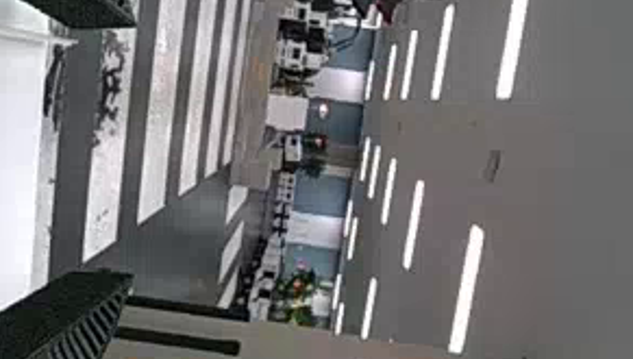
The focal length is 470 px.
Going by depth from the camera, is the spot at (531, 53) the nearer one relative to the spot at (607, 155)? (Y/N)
N
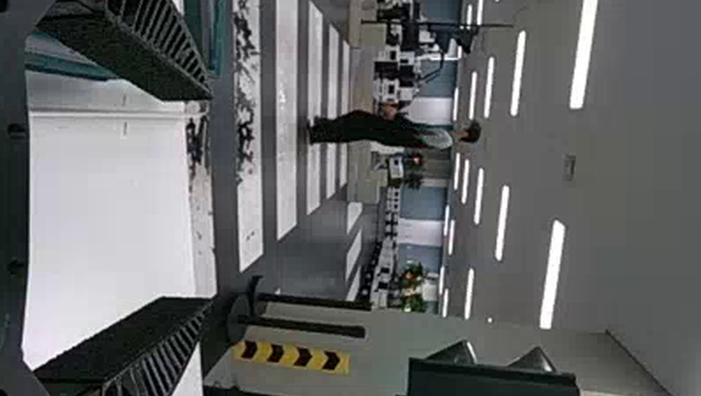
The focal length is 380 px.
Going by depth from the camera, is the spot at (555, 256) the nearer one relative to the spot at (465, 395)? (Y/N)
N
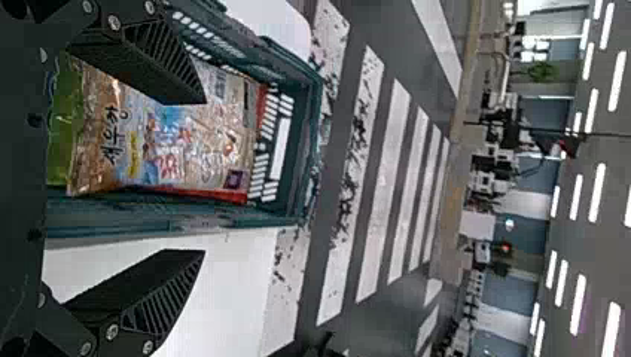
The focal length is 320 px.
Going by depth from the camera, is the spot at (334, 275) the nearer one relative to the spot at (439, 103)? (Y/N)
Y
